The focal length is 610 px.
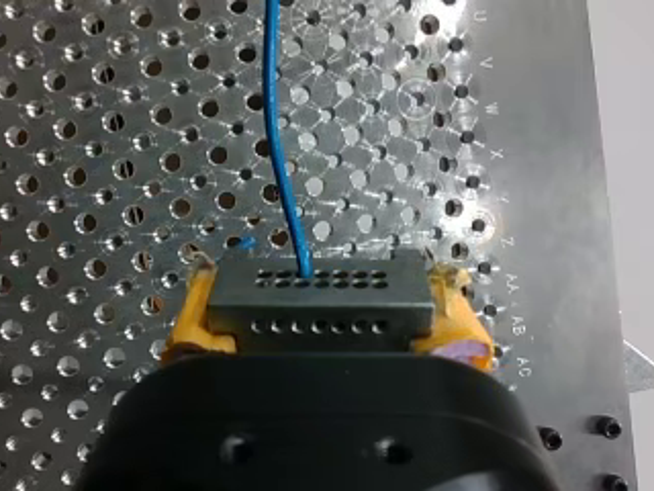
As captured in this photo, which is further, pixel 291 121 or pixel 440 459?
pixel 291 121

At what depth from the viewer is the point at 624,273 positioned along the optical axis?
0.989ft

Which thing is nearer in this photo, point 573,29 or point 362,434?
point 362,434

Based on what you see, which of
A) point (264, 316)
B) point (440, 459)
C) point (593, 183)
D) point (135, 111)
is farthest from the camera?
point (593, 183)

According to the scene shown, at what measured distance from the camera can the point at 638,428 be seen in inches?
12.52

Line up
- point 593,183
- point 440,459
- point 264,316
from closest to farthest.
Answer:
point 440,459 → point 264,316 → point 593,183

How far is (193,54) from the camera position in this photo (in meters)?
0.260

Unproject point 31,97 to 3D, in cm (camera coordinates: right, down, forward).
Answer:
(-12.3, -6.2, 25.4)

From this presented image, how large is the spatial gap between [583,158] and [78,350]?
0.241 meters

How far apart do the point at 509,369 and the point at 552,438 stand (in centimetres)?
4.0

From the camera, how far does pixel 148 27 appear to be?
0.257m

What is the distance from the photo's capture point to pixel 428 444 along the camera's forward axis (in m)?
0.074

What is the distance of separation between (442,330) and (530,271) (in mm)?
181

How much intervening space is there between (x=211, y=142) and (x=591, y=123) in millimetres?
171

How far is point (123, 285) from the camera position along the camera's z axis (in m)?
0.268

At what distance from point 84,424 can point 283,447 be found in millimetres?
227

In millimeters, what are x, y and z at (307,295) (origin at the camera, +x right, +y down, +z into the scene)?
(-4, 10, 118)

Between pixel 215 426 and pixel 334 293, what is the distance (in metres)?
0.047

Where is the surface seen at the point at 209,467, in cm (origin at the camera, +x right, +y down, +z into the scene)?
(-1.4, 2.6, 7.1)

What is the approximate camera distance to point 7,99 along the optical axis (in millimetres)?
254

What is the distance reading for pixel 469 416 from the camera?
79mm

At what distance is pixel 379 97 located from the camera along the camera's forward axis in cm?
26.9
